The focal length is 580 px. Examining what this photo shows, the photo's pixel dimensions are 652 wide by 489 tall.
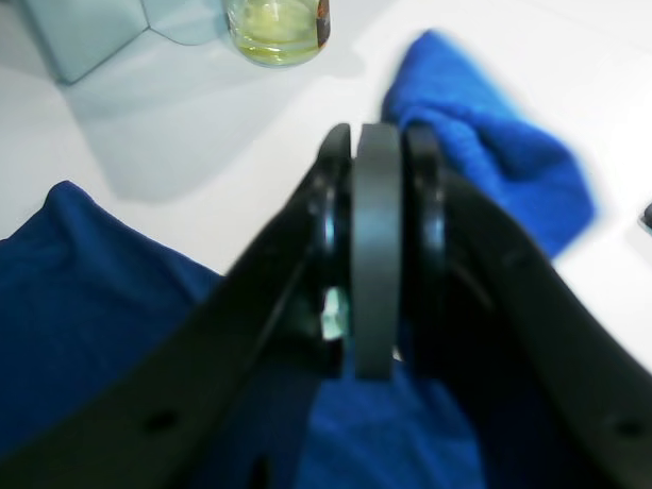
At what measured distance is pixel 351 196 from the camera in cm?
9.7

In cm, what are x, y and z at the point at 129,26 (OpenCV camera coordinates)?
(-18.0, -20.3, 55.2)

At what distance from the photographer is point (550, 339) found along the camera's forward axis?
0.066 metres

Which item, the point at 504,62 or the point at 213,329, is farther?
the point at 504,62

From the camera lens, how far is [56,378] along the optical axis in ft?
1.334

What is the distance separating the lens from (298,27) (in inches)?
20.70

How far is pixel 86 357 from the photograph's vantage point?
41.4cm

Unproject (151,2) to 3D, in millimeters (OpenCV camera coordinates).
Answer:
(-161, -226, 554)

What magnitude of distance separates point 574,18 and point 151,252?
481 millimetres

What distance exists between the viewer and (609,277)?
0.433 m

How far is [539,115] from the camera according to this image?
0.516 m

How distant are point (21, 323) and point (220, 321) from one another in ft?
1.335

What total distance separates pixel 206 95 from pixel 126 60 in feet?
0.290

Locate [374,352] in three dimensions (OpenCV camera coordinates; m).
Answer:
(0.008, 0.018, 0.099)

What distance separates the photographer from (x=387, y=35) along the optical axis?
0.571 metres

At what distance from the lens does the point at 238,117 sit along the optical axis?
52.0cm

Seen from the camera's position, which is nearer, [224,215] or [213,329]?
[213,329]

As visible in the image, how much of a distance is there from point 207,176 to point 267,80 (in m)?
0.118

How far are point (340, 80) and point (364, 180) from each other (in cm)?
46.7

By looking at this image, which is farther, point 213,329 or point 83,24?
point 83,24

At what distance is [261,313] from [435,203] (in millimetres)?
35
